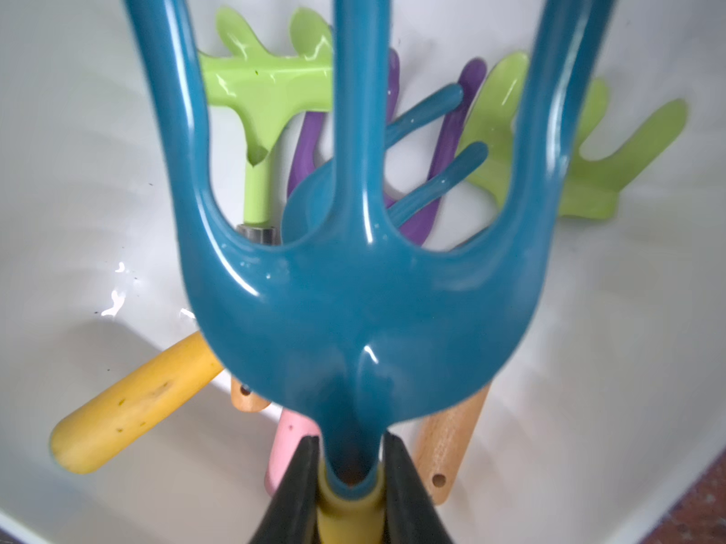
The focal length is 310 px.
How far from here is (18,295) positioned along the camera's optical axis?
0.133 m

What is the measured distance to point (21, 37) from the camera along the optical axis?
0.096 meters

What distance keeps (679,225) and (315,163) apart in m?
0.147

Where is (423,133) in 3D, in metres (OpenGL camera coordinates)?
(0.028, 0.060, -0.144)

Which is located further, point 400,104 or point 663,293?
point 400,104

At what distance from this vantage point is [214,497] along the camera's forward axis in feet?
0.515

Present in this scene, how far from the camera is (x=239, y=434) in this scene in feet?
0.575

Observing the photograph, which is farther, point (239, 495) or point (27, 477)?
point (239, 495)

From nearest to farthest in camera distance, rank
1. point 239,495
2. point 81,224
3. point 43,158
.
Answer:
1. point 43,158
2. point 81,224
3. point 239,495

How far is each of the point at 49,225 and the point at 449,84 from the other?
0.188 meters

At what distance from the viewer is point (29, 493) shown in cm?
12.0

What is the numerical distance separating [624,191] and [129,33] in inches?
8.54

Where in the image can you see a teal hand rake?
(356, 306)

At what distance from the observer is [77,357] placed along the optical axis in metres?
0.160

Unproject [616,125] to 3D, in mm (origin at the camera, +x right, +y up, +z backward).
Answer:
(110, 59, -139)

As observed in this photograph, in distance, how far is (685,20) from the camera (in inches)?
5.05

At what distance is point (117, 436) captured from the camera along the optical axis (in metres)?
0.121

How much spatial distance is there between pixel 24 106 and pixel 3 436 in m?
0.131
